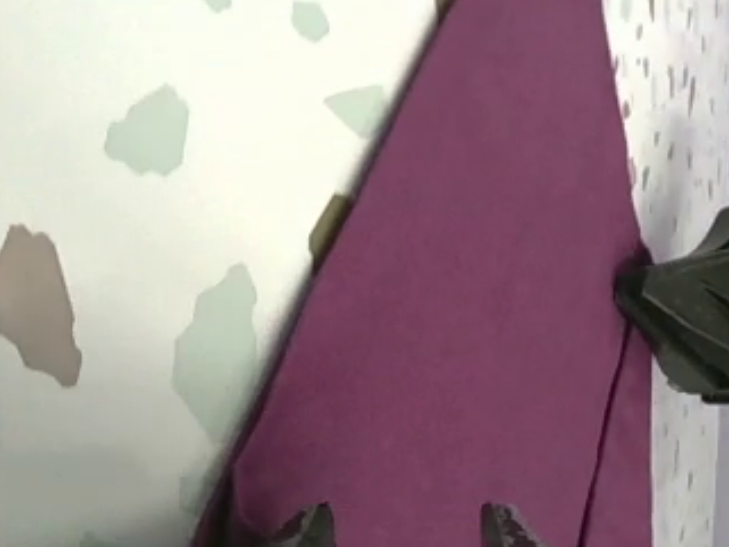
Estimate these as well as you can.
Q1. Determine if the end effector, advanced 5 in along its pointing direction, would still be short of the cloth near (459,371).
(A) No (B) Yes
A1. A

